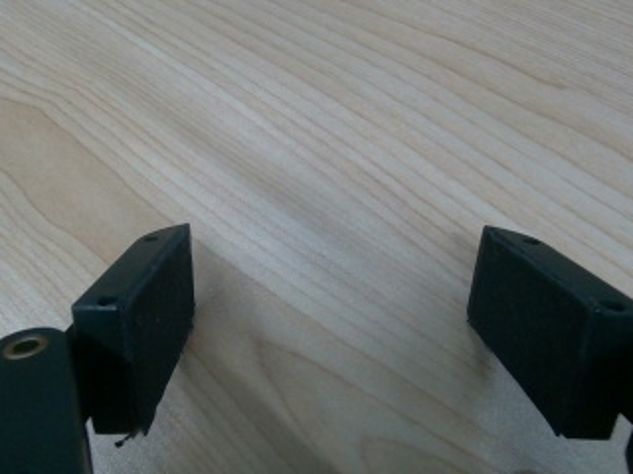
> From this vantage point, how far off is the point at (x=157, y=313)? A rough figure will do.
It's about 7 cm away.
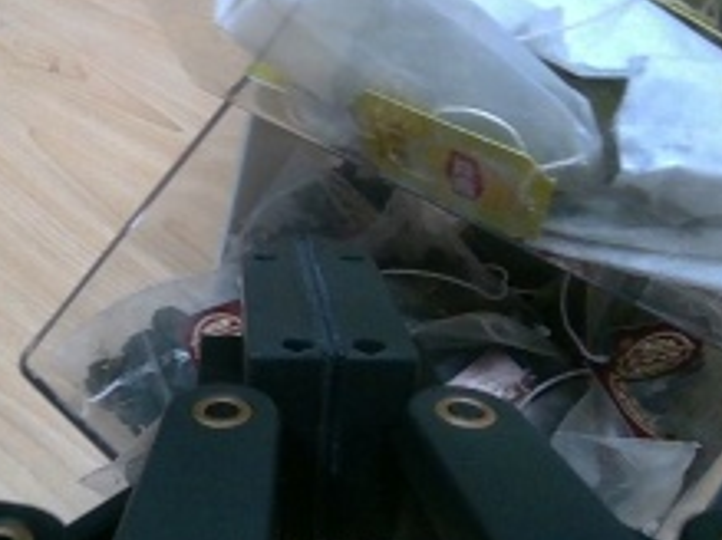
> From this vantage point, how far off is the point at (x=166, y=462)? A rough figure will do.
It's about 6 cm away.
